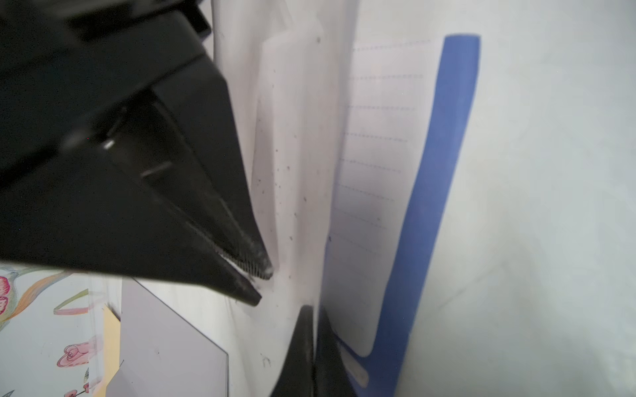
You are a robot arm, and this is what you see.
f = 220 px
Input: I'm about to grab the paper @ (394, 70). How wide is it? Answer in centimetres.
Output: Something like 2.8 cm.
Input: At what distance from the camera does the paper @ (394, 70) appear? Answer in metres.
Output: Estimated at 0.076 m.
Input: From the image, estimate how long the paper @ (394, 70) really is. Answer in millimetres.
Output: I'd put the paper @ (394, 70) at 107 mm.
